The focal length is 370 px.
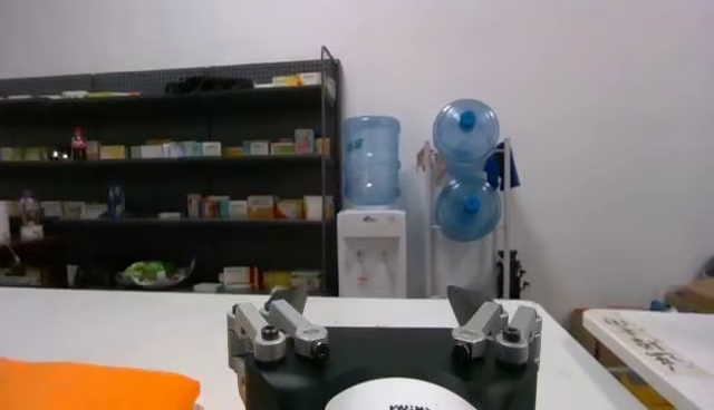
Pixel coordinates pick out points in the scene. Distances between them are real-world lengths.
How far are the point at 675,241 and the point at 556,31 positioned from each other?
1.141m

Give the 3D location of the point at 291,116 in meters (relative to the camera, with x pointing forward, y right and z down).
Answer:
(1.931, -0.364, -0.484)

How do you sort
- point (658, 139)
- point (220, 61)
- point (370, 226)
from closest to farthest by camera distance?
1. point (370, 226)
2. point (658, 139)
3. point (220, 61)

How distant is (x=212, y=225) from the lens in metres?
2.014

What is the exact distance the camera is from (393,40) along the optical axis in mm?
1849

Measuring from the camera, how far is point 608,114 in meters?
1.735

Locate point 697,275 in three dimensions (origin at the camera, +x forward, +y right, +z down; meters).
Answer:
(1.727, 1.585, 0.315)

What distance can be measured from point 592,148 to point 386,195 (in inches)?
40.56

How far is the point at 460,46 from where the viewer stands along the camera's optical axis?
5.921 ft

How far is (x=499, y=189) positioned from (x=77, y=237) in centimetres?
231.1

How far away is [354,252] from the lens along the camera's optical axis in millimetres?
1575

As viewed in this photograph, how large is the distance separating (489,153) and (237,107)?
1.268m

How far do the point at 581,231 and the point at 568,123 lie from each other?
52.7cm

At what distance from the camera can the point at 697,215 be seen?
1.710m

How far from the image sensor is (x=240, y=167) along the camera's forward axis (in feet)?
6.550

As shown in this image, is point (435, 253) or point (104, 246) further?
point (104, 246)

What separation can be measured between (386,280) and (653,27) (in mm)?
1675

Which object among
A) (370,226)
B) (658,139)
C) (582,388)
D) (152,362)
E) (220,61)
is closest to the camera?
(582,388)

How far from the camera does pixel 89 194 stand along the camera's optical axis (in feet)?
6.968

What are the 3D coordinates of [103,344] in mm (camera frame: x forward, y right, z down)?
(526, -371, 195)

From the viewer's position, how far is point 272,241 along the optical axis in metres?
1.973

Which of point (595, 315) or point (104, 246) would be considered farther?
point (104, 246)

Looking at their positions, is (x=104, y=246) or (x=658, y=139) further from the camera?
(x=104, y=246)
